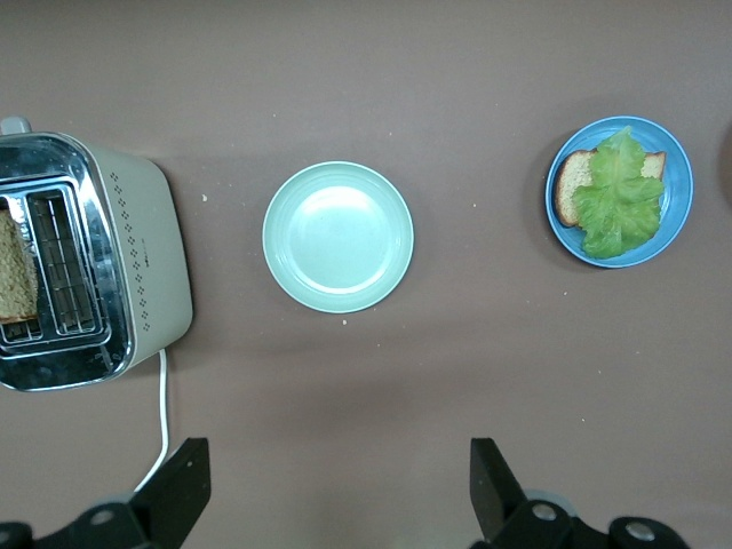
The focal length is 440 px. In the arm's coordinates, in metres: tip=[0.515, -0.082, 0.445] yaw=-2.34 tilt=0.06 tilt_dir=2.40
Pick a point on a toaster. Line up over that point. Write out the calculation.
Toaster: pixel (89, 206)
Spot straight below the gripper: (361, 275)
Offset right in the picture ≈ -0.254 m
Offset up in the picture ≈ 0.097 m
Picture right, in the arm's axes = (cos(yaw), sin(yaw)) = (cos(-2.34), sin(-2.34)) = (-0.696, -0.718)
Picture up, in the arm's axes = (-sin(yaw), cos(yaw)) = (0.718, -0.696)
Move = offset right × picture right + offset up × picture up = -0.254 × (-0.696, -0.718) + 0.097 × (0.718, -0.696) = (0.246, 0.115) m
New position = tip + move = (0.515, -0.082) + (0.246, 0.115) = (0.761, 0.033) m
Length of the move = √(0.246² + 0.115²) = 0.272 m
Lined up before moving (within 0.02 m)? 0.272 ≥ 0.02, so no
